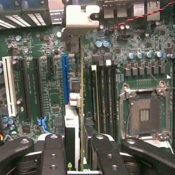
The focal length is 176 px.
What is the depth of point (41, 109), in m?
0.254
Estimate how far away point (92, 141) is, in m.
0.104
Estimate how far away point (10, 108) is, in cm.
24.9
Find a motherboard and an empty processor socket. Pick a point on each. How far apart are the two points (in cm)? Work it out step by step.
Motherboard: pixel (135, 50), depth ≈ 25.6 cm
Empty processor socket: pixel (144, 114), depth ≈ 26.7 cm
Offset across the image ≈ 9.9 cm
Depth offset = 26.7 − 25.6 = 1.1 cm
Total distance = √(offset across the image² + depth offset²) = √(9.9² + 1.1²) = 10.0 cm
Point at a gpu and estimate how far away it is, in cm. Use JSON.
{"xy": [72, 130], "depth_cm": 12.8}
